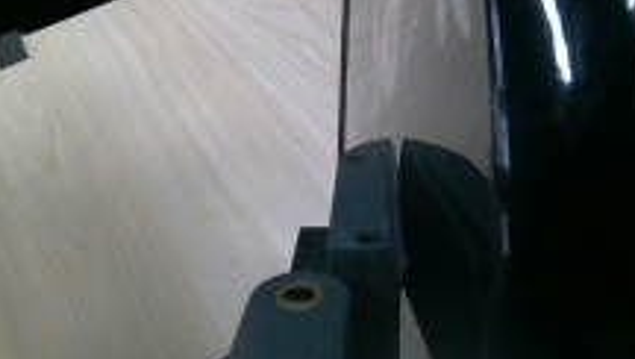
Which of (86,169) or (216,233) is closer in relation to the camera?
(216,233)

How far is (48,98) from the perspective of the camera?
1.418 feet

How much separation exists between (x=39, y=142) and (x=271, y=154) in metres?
0.15

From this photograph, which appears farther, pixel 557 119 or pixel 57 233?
pixel 57 233

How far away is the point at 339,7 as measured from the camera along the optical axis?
44.3 cm

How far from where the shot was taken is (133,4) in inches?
19.81

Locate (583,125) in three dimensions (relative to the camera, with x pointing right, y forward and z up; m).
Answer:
(0.026, 0.059, 0.005)

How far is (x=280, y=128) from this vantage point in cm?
36.7

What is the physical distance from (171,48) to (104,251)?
17.4 centimetres

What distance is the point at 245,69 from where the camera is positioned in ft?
1.36

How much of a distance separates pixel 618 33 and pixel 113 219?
315 mm

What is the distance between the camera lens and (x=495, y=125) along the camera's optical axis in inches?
2.46

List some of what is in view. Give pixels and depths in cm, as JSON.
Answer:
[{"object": "plate", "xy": [565, 98], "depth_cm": 5.9}]

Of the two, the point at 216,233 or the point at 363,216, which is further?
the point at 216,233

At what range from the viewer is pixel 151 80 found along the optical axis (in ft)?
1.39

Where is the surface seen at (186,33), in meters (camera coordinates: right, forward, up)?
(-0.091, 0.458, 0.103)

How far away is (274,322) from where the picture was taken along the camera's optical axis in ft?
0.23

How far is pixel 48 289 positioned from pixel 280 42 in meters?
0.21
